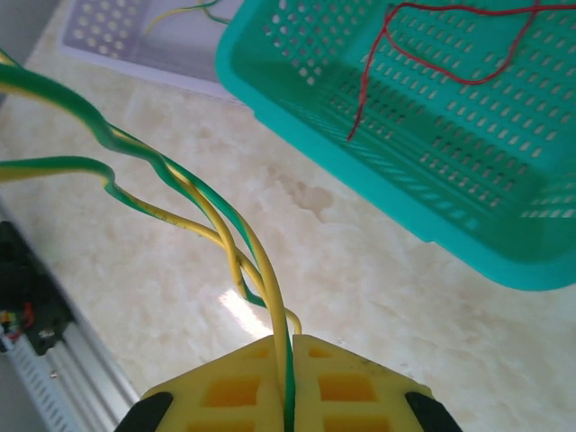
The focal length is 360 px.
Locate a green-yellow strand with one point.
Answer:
[184, 10]

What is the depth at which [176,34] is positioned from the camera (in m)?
0.414

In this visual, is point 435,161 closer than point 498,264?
No

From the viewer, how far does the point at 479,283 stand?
0.264m

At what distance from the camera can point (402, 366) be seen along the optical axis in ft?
0.910

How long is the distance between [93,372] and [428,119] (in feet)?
1.446

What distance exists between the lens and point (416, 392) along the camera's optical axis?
0.208ft

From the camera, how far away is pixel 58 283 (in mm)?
445

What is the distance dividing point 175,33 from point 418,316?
0.402 metres

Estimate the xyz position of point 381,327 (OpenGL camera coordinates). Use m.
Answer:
(0.076, -0.087, -0.287)

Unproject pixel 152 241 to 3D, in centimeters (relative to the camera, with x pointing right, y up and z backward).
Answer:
(-15.1, -2.4, -39.2)

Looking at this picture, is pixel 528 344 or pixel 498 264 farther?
pixel 528 344

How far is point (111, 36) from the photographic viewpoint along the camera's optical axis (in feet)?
1.350

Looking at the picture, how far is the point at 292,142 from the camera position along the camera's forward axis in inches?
8.84

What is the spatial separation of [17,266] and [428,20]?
0.535 metres

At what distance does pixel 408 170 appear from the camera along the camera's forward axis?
287 millimetres

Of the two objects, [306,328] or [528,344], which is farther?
[306,328]

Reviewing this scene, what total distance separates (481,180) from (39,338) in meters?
0.512
